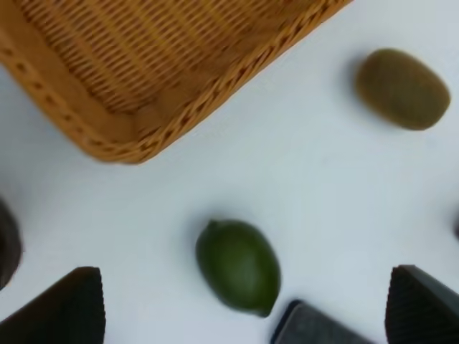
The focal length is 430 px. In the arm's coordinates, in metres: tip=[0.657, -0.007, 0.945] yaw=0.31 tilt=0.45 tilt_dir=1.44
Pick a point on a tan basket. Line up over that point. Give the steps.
Tan basket: at (107, 92)
Where the gripper would land: (176, 212)
Gap right in the image ≈ -0.051 m
Gap up in the image ≈ 0.092 m
Image right, in the arm's axes = (cos(yaw), sin(yaw)) = (cos(0.31), sin(0.31)) = (0.952, 0.305)
Image up, in the arm's axes = (-sin(yaw), cos(yaw)) = (-0.305, 0.952)
Move = gap right × image right + gap up × image up = -0.051 × (0.952, 0.305) + 0.092 × (-0.305, 0.952) = (-0.077, 0.072) m
New position = tip + move = (0.657, -0.007) + (-0.077, 0.072) = (0.580, 0.065) m
Distance to move = √((-0.077)² + 0.072²) = 0.105 m
Lined up before the move (within 0.02 m)? 0.105 ≥ 0.02, so no
